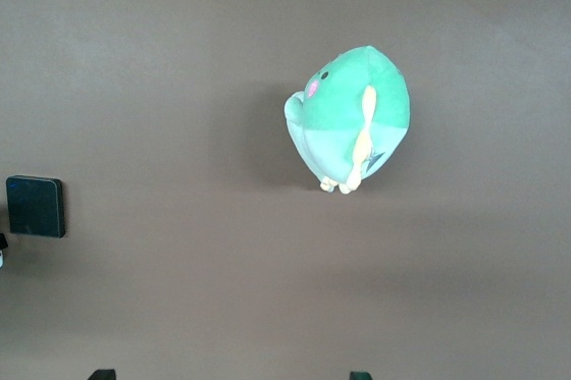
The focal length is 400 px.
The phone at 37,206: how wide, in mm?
My estimate is 79 millimeters.
